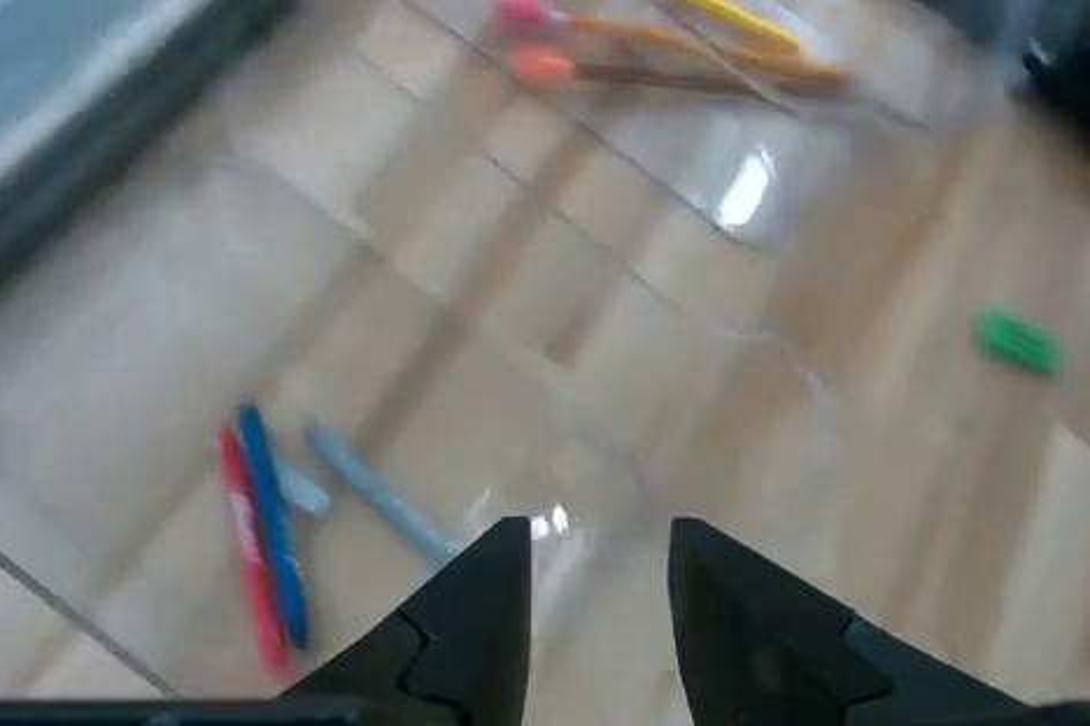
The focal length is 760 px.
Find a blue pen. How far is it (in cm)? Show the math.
Pixel: (275, 534)
Opposite edges: (248, 404), (302, 645)
Size in the image = sqrt((302 - 248)^2 + (645 - 404)^2) = 247 px
True size ≈ 8.5 cm
Distance = focal length * true size / size in the image = 760 * 8.5 / 247 = 26.2 cm
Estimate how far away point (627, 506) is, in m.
0.300
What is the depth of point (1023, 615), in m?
0.335
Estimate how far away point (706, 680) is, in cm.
8.8
